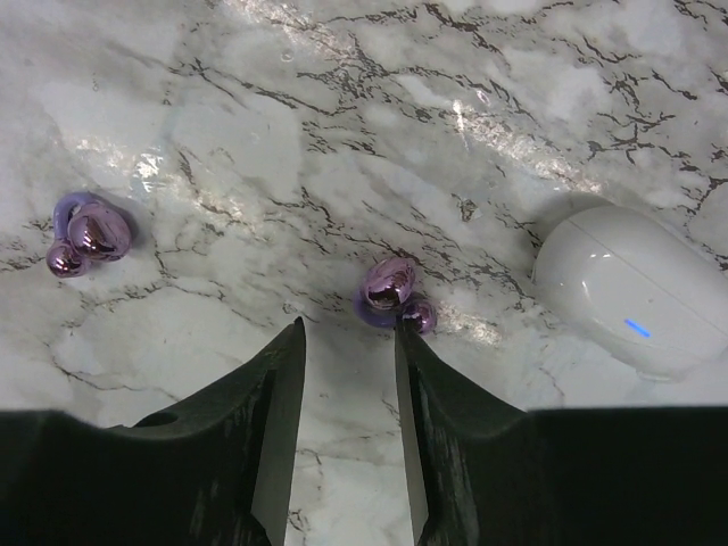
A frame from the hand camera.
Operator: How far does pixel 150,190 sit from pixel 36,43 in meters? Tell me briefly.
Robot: Straight-line distance, pixel 36,43 to pixel 150,190: 0.051 meters.
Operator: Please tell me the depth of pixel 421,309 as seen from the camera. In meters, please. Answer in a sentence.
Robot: The depth at pixel 421,309 is 0.152 meters.
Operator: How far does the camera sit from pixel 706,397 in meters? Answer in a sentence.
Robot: From the lens, pixel 706,397 is about 0.169 meters away.
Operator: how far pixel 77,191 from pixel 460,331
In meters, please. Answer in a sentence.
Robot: In the real scene, pixel 77,191 and pixel 460,331 are separated by 0.138 meters, point to point.
